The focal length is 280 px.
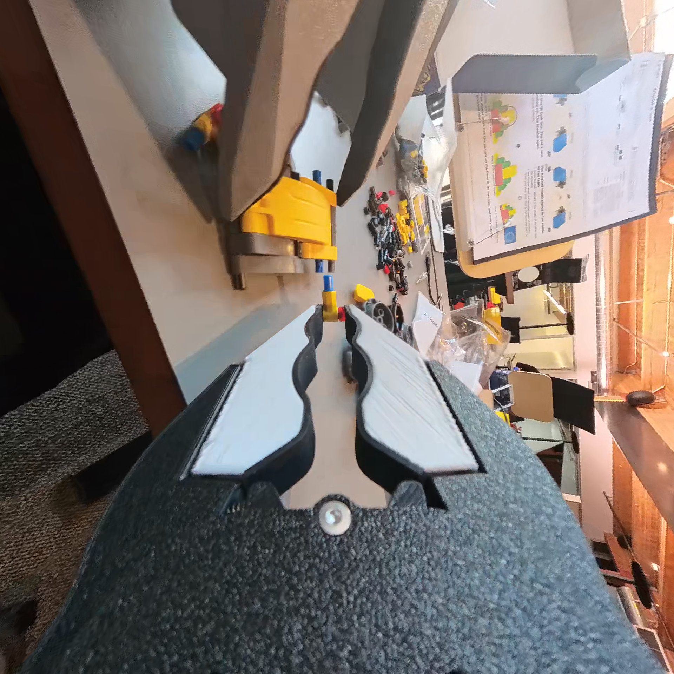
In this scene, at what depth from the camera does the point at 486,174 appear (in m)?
0.514

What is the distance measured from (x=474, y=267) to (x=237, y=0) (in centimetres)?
58.2

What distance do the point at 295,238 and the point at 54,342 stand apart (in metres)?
0.144

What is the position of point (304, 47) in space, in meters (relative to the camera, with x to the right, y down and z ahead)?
(-0.009, -0.081, 0.079)

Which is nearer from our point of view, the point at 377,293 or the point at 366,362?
the point at 366,362

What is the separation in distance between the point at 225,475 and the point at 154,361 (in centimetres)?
6.0

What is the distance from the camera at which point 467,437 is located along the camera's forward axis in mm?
71

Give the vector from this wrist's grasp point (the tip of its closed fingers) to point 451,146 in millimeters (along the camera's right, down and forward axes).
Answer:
(132, -204, 170)

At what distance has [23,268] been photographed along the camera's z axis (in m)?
0.143

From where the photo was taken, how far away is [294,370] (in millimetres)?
92

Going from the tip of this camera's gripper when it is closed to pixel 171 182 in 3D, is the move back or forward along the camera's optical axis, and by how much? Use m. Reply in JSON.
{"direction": "back", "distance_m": 0.049}

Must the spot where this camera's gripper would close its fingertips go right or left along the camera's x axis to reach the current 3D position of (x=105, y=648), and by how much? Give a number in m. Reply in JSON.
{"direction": "left", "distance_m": 0.030}

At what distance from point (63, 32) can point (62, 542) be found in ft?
2.727

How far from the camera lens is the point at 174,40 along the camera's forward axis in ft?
0.359

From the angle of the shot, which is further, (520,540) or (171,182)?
(171,182)

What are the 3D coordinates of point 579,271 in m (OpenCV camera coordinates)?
(1.430, -0.388, 1.666)

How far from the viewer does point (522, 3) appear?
42.8 centimetres

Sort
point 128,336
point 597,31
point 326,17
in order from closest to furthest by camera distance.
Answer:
point 326,17
point 128,336
point 597,31

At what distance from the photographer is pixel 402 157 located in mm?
398

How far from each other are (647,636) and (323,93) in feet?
28.229

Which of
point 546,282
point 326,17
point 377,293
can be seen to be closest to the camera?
point 326,17

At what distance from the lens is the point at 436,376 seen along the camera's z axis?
0.298 ft

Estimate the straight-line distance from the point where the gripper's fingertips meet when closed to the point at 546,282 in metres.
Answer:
2.151

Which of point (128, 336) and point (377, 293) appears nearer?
point (128, 336)

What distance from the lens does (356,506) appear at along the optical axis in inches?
2.15

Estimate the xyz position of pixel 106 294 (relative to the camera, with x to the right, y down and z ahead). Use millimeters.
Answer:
(-81, -15, 100)

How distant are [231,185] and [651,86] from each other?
87.2 centimetres
